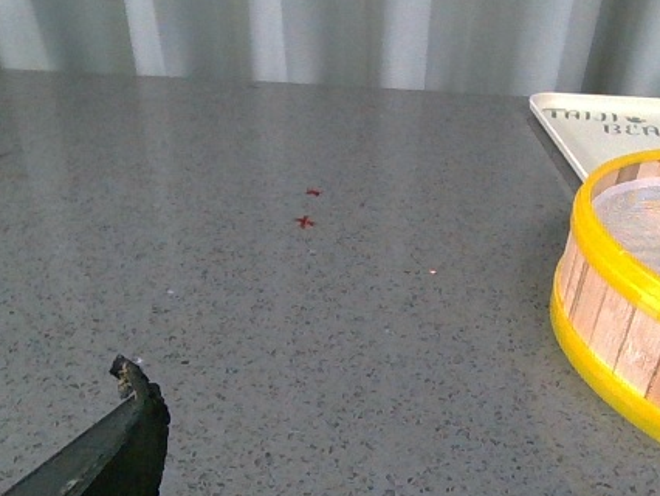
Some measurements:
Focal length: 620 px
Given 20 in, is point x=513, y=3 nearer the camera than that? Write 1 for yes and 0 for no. 0
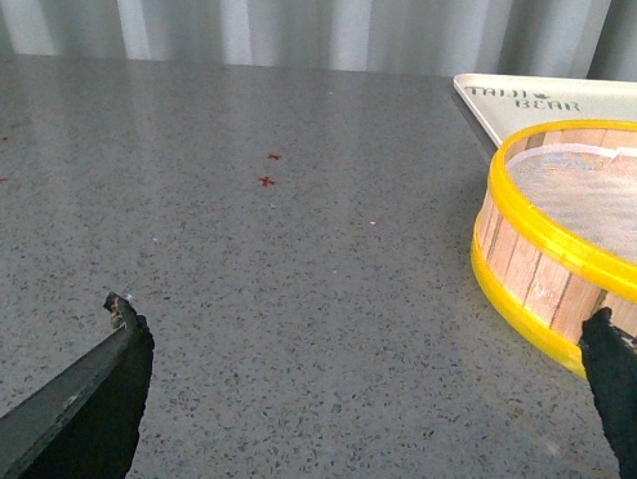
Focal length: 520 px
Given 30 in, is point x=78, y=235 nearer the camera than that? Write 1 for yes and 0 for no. 1
